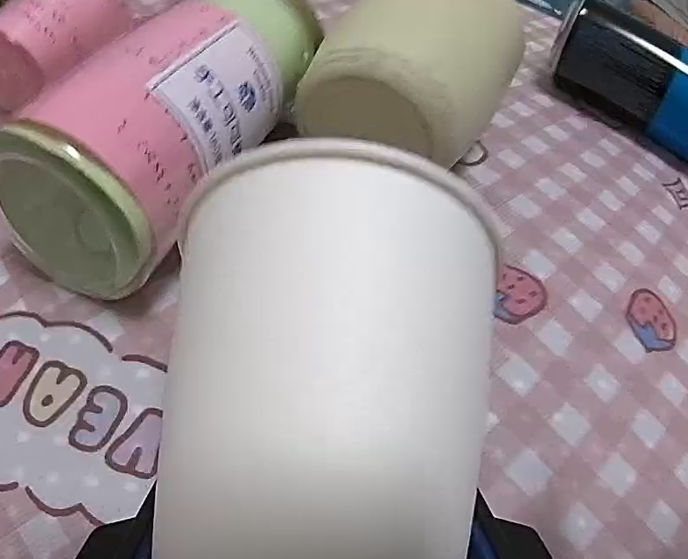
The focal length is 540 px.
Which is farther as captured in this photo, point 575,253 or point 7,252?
point 575,253

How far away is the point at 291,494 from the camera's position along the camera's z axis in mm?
70

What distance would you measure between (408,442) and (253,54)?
149 mm

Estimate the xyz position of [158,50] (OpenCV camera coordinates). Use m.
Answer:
(-0.057, -0.074, 0.152)

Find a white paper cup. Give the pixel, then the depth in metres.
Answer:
(326, 408), 0.075 metres

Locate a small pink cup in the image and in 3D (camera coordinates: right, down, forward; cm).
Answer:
[42,31], at (-13.8, -12.2, 20.6)

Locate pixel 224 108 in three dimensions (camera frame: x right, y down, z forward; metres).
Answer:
(-0.037, -0.055, 0.163)

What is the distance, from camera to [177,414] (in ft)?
0.276

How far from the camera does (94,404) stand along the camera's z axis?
146mm

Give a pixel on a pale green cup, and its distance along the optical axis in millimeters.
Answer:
(418, 49), 172 millimeters

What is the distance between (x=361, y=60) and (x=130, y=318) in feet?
0.375

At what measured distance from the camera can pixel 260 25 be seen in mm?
182

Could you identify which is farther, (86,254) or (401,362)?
(86,254)

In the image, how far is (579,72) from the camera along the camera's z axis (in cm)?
28.3

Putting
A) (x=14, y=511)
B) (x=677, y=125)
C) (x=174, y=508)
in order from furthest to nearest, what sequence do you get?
(x=677, y=125)
(x=14, y=511)
(x=174, y=508)

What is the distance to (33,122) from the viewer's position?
0.125m

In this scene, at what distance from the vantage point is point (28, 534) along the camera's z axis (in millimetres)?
117

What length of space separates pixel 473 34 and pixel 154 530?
19.6 cm

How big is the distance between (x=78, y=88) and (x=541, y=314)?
6.84 inches

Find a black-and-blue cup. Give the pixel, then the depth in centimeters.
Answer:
(646, 80), 26.1 centimeters

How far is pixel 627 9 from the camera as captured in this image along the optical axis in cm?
135.1

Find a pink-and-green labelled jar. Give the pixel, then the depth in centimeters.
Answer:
(138, 128), 13.6 centimeters
